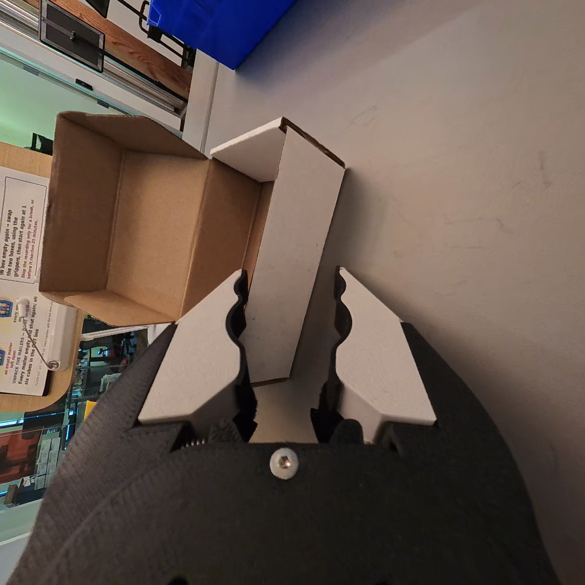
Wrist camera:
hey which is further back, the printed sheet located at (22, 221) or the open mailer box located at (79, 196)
the printed sheet

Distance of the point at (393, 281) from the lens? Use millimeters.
127 mm

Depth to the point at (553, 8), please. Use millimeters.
91 mm

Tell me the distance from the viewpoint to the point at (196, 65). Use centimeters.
51 cm

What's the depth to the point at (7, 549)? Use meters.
1.98 m

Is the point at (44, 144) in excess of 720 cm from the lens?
nope

